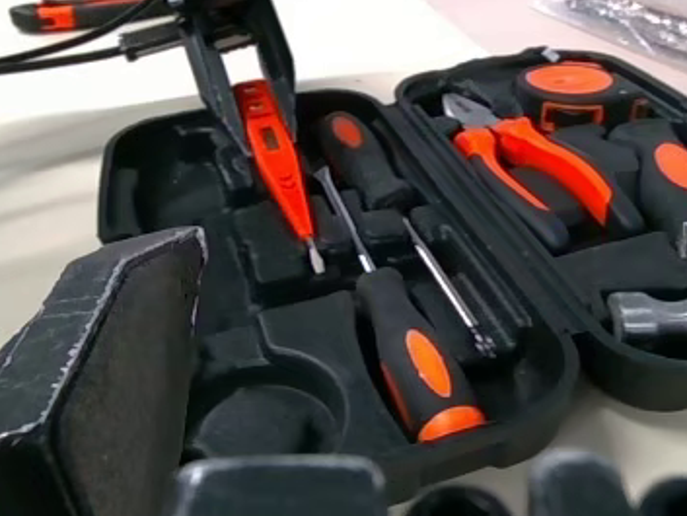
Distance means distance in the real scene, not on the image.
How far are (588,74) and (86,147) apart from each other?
277 mm

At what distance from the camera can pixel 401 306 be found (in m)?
0.275

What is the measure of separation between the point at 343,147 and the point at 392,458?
0.590 ft

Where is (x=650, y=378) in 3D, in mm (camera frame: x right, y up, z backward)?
(101, -39, -248)

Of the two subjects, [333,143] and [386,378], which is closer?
[386,378]

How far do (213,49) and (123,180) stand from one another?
0.071 meters

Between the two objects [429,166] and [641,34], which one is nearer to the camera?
[429,166]

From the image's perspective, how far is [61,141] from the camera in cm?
43.6

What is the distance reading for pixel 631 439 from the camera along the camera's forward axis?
0.818 feet

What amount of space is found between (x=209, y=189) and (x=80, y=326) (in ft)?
1.004

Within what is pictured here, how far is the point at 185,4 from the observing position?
33.0 centimetres

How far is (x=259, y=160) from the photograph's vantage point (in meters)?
0.335

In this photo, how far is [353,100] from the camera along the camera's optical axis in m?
0.406

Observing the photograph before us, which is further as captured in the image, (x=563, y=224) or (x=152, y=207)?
(x=152, y=207)

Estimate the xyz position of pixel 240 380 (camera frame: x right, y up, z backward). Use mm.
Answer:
(-34, -40, -260)

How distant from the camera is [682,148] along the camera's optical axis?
0.345m

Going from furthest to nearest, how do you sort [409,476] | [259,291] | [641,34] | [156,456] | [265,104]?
[641,34], [265,104], [259,291], [409,476], [156,456]

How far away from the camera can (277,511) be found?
4.7 cm

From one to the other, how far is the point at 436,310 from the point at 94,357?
0.744 feet

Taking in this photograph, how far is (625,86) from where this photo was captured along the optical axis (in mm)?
393

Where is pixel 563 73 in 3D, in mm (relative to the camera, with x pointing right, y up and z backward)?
(121, 102, -412)

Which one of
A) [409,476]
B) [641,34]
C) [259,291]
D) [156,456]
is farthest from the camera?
[641,34]

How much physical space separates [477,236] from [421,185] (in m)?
0.051
